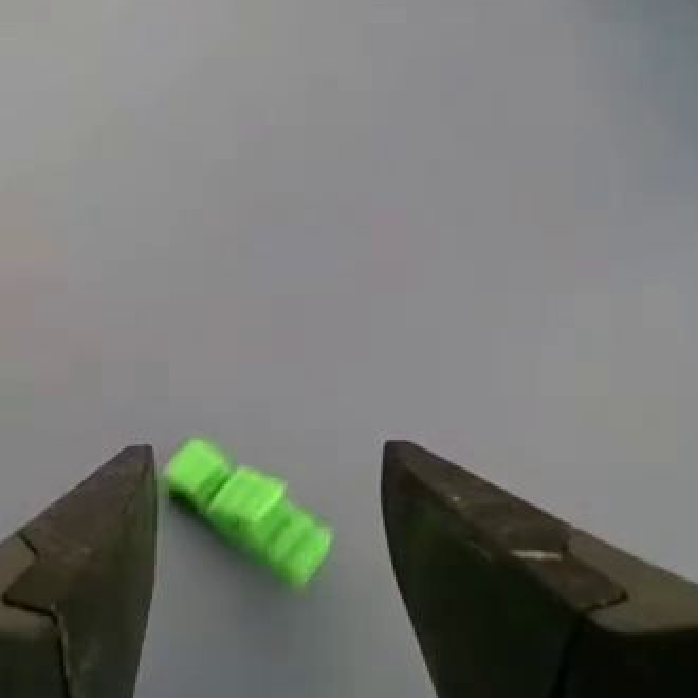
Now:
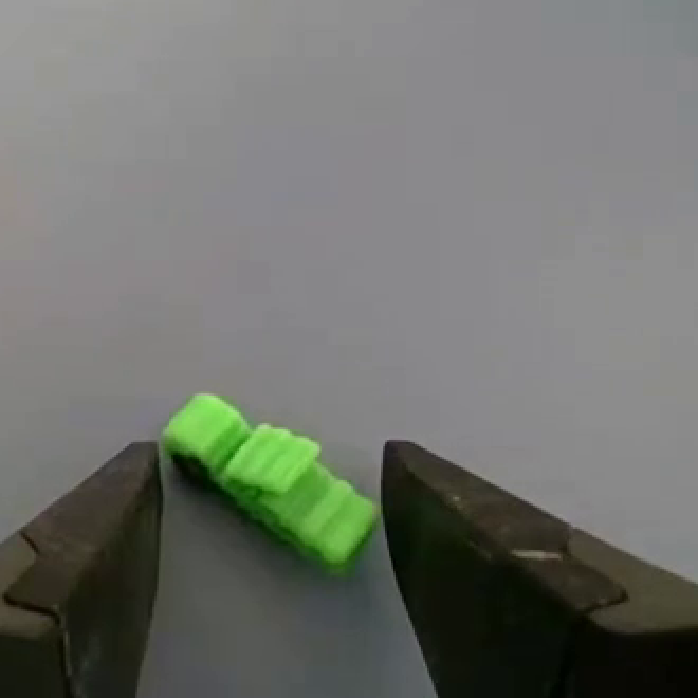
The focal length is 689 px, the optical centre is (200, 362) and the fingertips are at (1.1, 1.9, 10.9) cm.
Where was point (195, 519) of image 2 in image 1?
[184, 539]
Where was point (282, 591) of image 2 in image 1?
[257, 605]
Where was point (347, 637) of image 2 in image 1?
[316, 648]
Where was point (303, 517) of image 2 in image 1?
[272, 544]
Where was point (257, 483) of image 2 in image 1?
[236, 514]
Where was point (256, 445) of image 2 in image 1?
[236, 484]
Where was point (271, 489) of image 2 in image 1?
[247, 520]
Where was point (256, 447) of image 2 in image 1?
[236, 486]
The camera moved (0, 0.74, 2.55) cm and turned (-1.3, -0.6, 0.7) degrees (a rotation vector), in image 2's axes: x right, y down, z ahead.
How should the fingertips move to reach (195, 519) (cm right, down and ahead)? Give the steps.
In image 1: (184, 539)
Lens distortion: small
With the camera's turn undone = (184, 539) rotated by (1.3, 0.6, -0.7) degrees = (193, 523)
Parallax in y = 523 − 519 = 4 px, too small to triangulate
Depth ≈ 10.5 cm
Right of the camera = (x − centre x) × depth / focal length = (195 − 200) × 10.5 / 689 = -0.1 cm
Down from the camera = (y − centre y) × depth / focal length = (519 − 362) × 10.5 / 689 = 2.4 cm
Offset = (right, down, depth) − fingertips = (-0.1, 2.4, 10.5) − (1.1, 1.9, 10.9) = (-1.2, 0.5, -0.4) cm
Would closing now pinch that exact spot? yes
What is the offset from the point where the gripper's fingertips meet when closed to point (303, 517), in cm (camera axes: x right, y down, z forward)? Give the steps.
In image 1: (272, 544)
Lens distortion: small
With the camera's turn undone = (272, 544) rotated by (1.3, 0.6, -0.7) degrees = (281, 527)
Parallax in x = 281 − 303 = -22 px
Pixels from centre = 281 − 200 = 81 px
Depth = (focal length × move right − pixels from centre × move ahead) / parallax = (689 × 0 − 81 × 2.55) / (-22) = (0 − 206.55) / (-22) = -206.55 / (-22) = 9.4 cm
Right of the camera = (x − centre x) × depth / focal length = (303 − 200) × 9.4 / 689 = 1.4 cm
Down from the camera = (y − centre y) × depth / focal length = (517 − 362) × 9.4 / 689 = 2.1 cm
Offset = (right, down, depth) − fingertips = (1.4, 2.1, 9.4) − (1.1, 1.9, 10.9) = (0.3, 0.2, -1.5) cm
Would closing now pinch that exact spot? yes
